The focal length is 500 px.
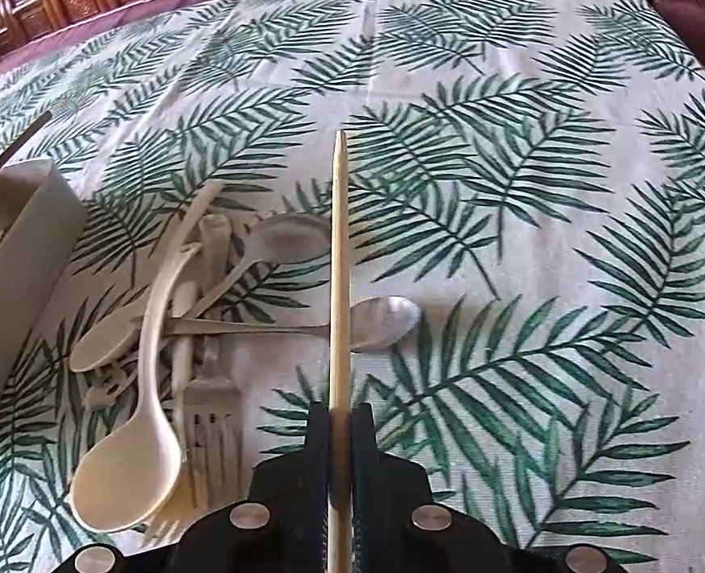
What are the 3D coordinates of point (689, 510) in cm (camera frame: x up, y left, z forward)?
(-8.8, -13.5, 14.9)

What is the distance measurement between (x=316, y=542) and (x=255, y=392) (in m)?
0.150

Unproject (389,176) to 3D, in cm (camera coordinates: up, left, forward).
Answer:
(6.6, -2.3, 29.3)

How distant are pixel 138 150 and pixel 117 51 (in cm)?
32.0

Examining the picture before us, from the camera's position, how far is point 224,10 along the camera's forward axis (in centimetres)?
55.7

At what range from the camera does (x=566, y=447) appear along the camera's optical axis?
178 millimetres

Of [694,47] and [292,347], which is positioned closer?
[292,347]

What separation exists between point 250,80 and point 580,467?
390mm

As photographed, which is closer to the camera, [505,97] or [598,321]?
[598,321]

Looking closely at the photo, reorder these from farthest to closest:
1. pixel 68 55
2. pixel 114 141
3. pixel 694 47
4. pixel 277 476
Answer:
pixel 68 55
pixel 694 47
pixel 114 141
pixel 277 476

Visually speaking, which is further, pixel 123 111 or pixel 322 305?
pixel 123 111

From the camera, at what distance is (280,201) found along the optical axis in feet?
0.976

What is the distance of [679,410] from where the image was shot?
175mm

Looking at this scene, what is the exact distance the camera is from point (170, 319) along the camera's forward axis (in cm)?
23.9

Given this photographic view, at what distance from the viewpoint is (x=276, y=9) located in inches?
20.56

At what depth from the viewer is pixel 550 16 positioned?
40.4cm

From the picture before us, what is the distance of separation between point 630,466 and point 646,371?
4.5 cm

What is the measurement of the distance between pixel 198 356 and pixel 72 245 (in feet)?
0.521

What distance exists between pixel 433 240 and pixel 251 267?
9.9cm

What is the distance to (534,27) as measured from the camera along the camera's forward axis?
1.284 ft

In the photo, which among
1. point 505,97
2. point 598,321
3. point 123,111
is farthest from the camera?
point 123,111

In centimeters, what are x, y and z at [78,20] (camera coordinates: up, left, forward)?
(86.0, 86.9, 124.5)

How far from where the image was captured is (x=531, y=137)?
0.294 metres
